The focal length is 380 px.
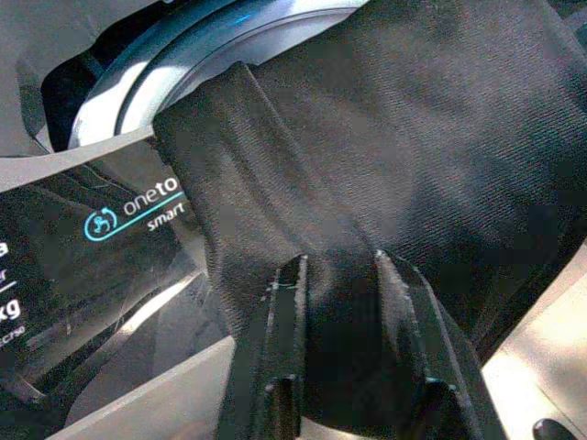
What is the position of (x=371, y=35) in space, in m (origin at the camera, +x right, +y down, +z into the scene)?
(0.027, -0.068, 0.136)

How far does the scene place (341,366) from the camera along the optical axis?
0.101 m

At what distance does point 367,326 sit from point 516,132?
0.271 ft

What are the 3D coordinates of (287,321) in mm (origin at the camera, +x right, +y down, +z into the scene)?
(-2, 21, 78)

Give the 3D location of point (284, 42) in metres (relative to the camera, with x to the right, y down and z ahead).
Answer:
(-0.014, -0.201, 0.418)

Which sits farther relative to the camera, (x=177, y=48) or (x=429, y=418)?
(x=177, y=48)

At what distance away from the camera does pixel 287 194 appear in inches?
4.56

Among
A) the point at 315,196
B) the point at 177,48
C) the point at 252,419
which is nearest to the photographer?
the point at 252,419

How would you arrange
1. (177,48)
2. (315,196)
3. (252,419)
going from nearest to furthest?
(252,419) → (315,196) → (177,48)

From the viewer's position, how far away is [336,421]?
10.0cm

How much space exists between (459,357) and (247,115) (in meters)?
0.095

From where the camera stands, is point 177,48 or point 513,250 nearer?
point 513,250

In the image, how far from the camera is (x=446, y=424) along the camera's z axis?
0.210 feet

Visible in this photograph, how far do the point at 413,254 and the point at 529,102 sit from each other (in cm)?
7.1

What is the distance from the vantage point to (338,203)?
115 mm

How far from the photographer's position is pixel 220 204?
0.389 ft

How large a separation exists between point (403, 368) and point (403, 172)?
63 millimetres

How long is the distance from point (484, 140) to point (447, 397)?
9.0 cm

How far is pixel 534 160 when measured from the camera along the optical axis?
0.405 ft

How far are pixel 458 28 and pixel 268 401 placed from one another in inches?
5.57

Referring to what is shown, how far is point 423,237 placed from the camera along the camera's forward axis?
113 millimetres

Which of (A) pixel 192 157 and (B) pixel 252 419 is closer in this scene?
(B) pixel 252 419

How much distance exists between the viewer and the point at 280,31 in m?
0.405
